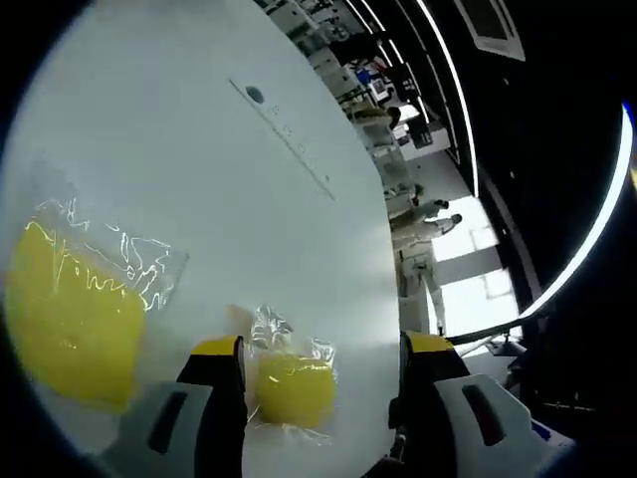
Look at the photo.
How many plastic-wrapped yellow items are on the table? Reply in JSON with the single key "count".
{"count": 2}

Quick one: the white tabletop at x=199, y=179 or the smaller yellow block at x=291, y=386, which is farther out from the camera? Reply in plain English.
The white tabletop is more distant.

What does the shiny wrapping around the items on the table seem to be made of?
It seems to be made of clear, thin plastic.

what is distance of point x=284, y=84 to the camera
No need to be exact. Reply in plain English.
Its depth is about 37 centimetres.

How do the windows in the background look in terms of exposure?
They look overexposed, with bright white light washing out the view outside.

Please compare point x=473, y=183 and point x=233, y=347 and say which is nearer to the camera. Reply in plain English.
It's point x=233, y=347.

